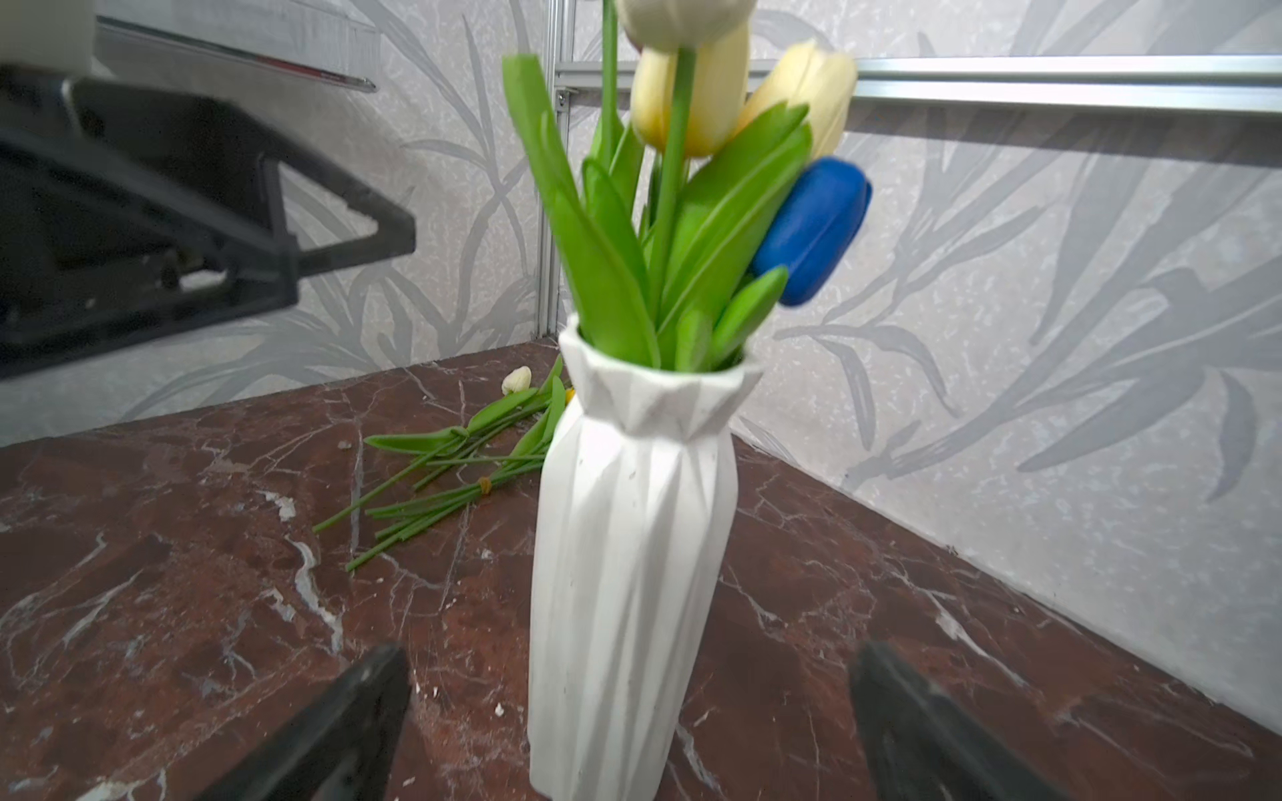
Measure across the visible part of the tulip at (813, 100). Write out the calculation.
Physical size ≈ 2.7 cm
Edge pixels: (763, 82), (846, 112)
Size in pixels = sqrt((846 - 763)^2 + (112 - 82)^2) = 88 px
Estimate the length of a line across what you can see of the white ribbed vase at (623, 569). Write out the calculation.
Physical size ≈ 7.4 cm
Edge pixels: (535, 553), (715, 587)
Size in pixels = sqrt((715 - 535)^2 + (587 - 553)^2) = 183 px
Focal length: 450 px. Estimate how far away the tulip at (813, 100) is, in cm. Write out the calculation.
Distance = focal length * physical size / size in pixels = 450 * 2.7 / 88 = 13.8 cm
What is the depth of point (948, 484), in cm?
48.7
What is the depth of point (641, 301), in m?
0.131
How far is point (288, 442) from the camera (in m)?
0.474
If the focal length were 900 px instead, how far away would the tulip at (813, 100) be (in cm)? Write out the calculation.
Distance = focal length * physical size / size in pixels = 900 * 2.7 / 88 = 27.6 cm
